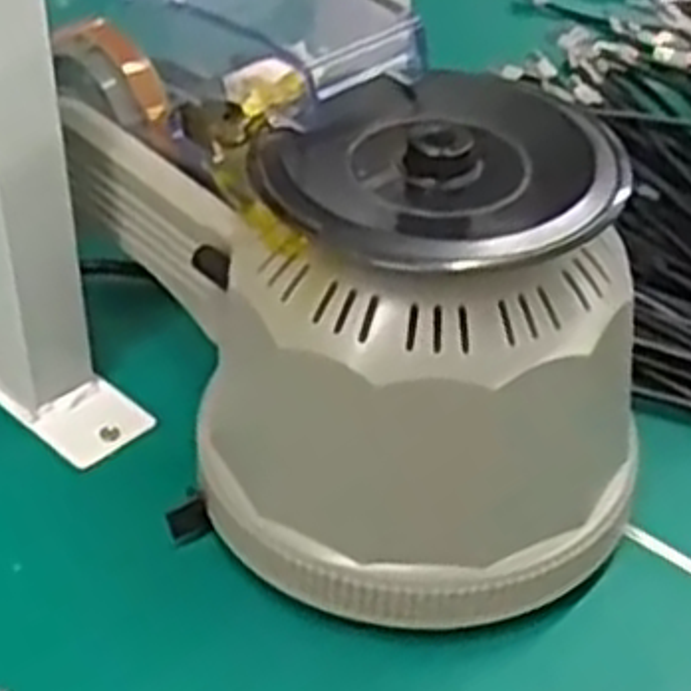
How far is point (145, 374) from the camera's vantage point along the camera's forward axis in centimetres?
54.5

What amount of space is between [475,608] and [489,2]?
0.52 meters

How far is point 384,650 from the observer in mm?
430

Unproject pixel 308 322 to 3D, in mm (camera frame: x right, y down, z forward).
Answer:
(-11, -7, 400)

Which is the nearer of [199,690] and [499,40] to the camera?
[199,690]

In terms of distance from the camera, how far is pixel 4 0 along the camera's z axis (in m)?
0.42

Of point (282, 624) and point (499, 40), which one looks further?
point (499, 40)

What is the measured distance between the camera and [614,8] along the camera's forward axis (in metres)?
0.82

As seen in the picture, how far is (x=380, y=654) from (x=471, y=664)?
0.03m

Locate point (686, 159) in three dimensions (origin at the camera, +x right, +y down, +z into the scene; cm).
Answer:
(17.6, -9.6, 67.4)

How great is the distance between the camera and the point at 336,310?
1.301 feet

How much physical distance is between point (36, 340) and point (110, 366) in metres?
0.05

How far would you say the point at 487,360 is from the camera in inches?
15.32

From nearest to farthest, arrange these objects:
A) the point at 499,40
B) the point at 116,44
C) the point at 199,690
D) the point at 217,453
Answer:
the point at 199,690 < the point at 217,453 < the point at 116,44 < the point at 499,40

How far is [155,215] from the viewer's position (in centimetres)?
48.8

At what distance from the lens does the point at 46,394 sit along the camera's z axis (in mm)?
518

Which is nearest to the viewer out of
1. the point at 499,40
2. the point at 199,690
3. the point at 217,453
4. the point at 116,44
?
the point at 199,690

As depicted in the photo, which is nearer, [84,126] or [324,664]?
[324,664]

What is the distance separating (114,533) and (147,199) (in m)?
0.13

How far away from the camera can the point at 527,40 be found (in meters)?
0.81

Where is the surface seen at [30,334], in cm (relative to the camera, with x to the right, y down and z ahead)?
(-12.2, -0.4, 49.9)

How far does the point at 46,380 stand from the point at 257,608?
0.452 feet

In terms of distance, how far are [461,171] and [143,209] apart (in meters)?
0.14
